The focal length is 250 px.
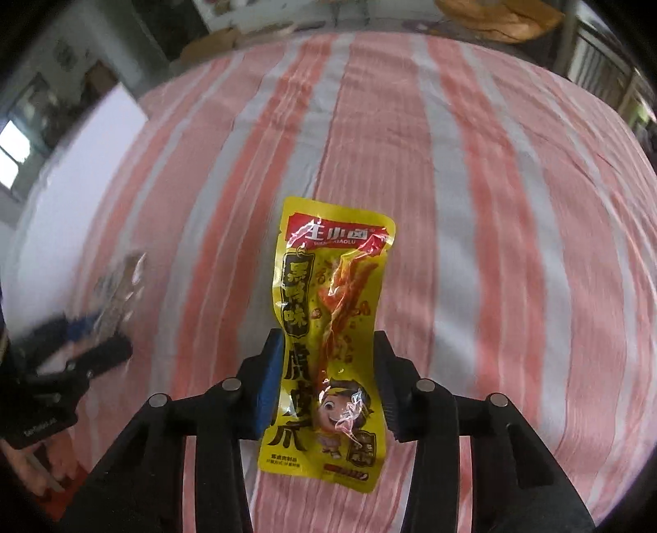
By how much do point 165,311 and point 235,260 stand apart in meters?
0.067

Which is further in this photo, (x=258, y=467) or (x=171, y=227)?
(x=171, y=227)

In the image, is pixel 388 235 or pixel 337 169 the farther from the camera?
pixel 337 169

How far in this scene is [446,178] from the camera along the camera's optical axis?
0.472 ft

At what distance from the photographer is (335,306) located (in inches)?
4.66

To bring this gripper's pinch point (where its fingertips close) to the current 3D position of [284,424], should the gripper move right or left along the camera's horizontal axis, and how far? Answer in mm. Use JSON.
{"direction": "left", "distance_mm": 23}

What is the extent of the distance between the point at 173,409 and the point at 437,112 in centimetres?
25.4

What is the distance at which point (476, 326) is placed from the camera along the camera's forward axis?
112mm

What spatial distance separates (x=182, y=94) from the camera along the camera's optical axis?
10.94 inches

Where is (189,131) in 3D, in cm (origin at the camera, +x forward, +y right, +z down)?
(22.1, -15.5, -15.7)

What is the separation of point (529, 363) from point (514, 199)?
10.6 cm

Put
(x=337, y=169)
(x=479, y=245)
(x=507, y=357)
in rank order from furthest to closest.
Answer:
1. (x=337, y=169)
2. (x=479, y=245)
3. (x=507, y=357)

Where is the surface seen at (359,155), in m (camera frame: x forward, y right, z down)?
(0.161, 0.023, -0.080)

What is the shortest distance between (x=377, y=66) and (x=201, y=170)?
216 mm

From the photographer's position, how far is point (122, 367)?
14.2 cm

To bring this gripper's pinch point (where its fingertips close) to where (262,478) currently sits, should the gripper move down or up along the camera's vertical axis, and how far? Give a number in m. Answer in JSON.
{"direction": "down", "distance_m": 0.084}

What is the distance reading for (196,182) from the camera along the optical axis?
0.185 m

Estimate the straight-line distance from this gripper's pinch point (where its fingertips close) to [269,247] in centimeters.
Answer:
6.5

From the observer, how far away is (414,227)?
137 mm

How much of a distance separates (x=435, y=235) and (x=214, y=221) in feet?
0.482

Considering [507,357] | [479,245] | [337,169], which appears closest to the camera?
[507,357]

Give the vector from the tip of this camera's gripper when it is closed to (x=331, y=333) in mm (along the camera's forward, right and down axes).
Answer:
(-12, 1, -6)

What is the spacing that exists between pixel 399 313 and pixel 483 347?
50 millimetres

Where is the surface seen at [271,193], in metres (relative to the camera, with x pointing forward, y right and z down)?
(0.163, -0.038, -0.053)

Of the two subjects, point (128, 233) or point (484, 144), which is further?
point (128, 233)

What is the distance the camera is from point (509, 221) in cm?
12.7

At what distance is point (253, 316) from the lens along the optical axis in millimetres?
137
